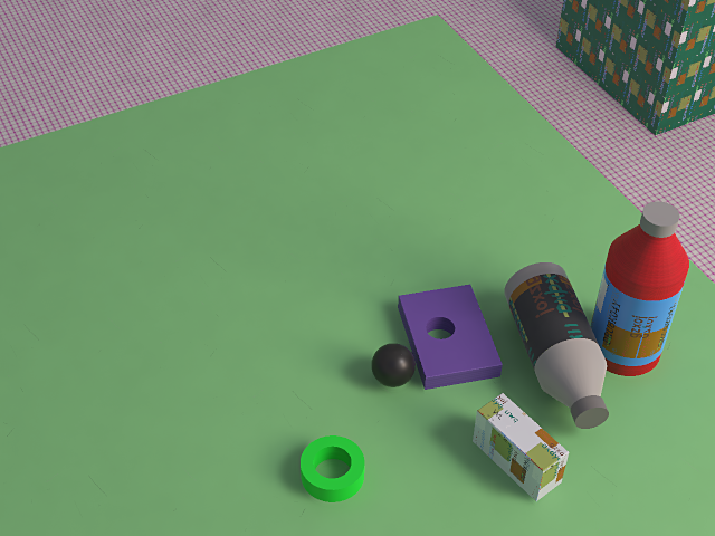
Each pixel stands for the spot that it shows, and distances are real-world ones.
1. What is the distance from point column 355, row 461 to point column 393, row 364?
0.098m.
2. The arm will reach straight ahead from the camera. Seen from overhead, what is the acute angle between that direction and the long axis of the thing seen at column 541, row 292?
12 degrees.
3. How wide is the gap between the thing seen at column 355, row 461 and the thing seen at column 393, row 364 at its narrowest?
0.069m.
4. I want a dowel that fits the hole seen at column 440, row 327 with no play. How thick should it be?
0.027m.
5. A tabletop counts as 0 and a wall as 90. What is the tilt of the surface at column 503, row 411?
0 degrees.
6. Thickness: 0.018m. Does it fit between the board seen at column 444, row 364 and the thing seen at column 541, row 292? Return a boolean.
True
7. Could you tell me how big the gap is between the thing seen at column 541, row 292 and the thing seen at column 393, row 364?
0.101m.
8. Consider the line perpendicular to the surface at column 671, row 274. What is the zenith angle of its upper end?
58 degrees.
